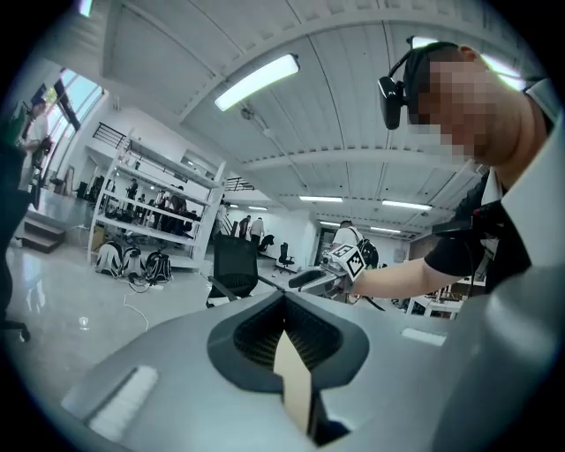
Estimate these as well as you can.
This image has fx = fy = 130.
<question>distance from camera to the spot at (x=403, y=185)?</question>
<answer>Maybe 7.7 feet.</answer>
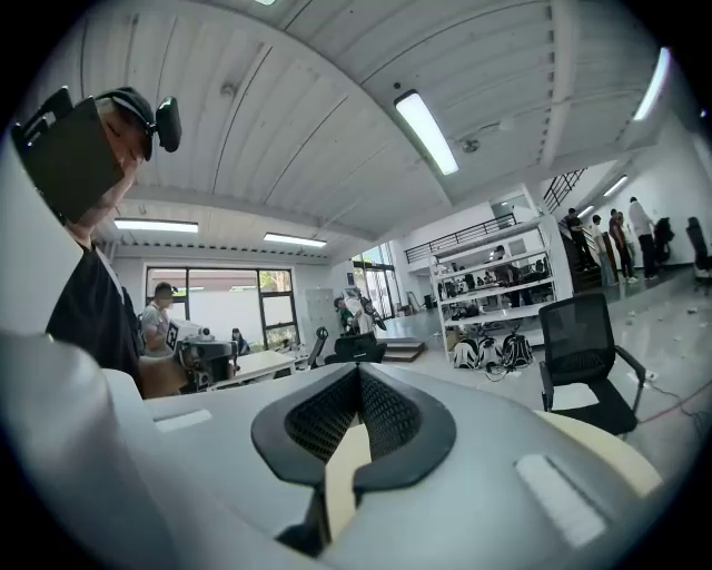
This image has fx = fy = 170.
<question>distance from camera to the spot at (x=454, y=370)?</question>
<answer>Maybe 7.0 feet.</answer>
